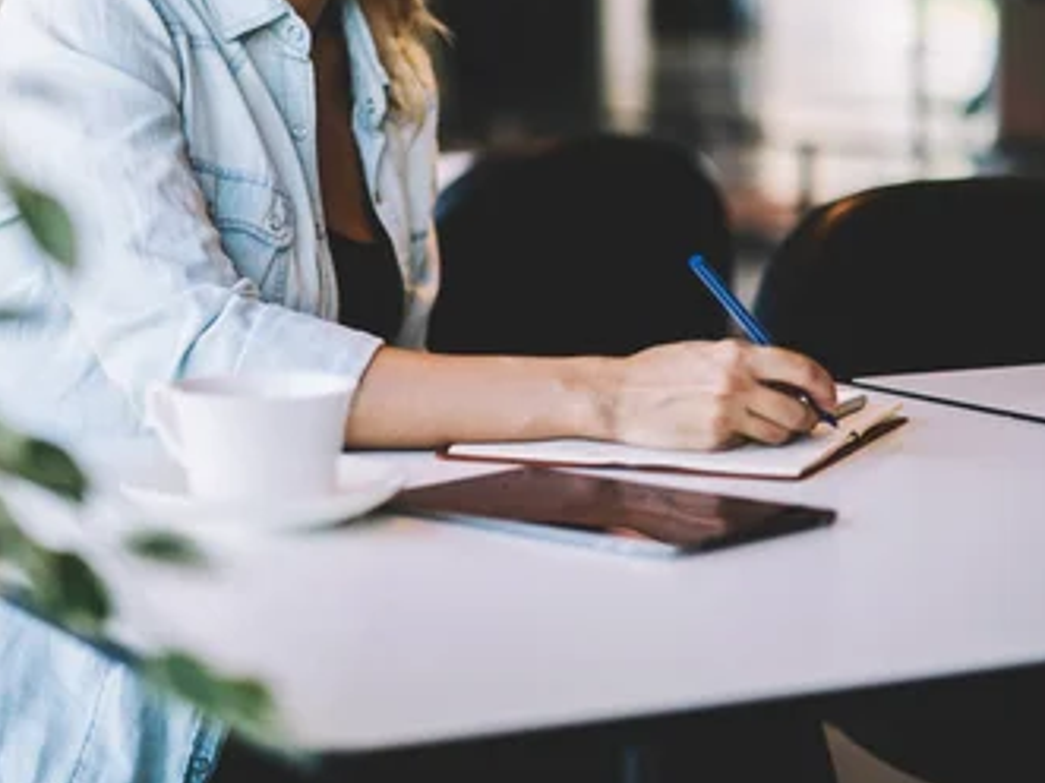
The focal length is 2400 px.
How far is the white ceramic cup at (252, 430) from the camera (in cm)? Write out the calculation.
Edges: (153, 419), (349, 414)
Physical size ≈ 12.7 cm
Size in pixels = √((349 - 153)² + (419 - 414)²) = 196 px
Depth = focal length × physical size / size in pixels = 2400 × 12.7 / 196 = 155.5 cm
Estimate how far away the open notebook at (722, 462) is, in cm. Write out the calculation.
Edges: (464, 459), (893, 403)
Physical size ≈ 31.9 cm
Size in pixels = √((893 - 464)² + (459 - 403)²) = 433 px
Depth = focal length × physical size / size in pixels = 2400 × 31.9 / 433 = 176.8 cm
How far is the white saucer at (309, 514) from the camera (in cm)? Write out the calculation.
Edges: (119, 492), (405, 481)
Physical size ≈ 18.3 cm
Size in pixels = √((405 - 119)² + (492 - 481)²) = 286 px
Depth = focal length × physical size / size in pixels = 2400 × 18.3 / 286 = 153.6 cm
